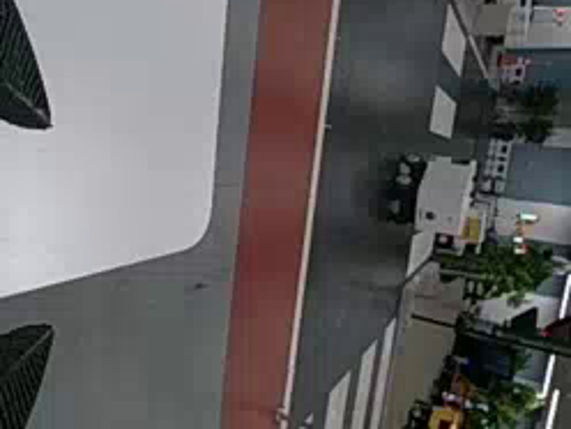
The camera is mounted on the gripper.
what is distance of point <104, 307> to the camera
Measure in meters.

Roughly 1.5 m.

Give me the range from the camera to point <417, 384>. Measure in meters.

Roughly 8.4 m.

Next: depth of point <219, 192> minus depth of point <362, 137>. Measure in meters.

Roughly -1.8 m.

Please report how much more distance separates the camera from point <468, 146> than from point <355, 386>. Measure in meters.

Roughly 4.9 m.

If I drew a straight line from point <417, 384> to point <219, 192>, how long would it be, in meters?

Roughly 7.4 m.

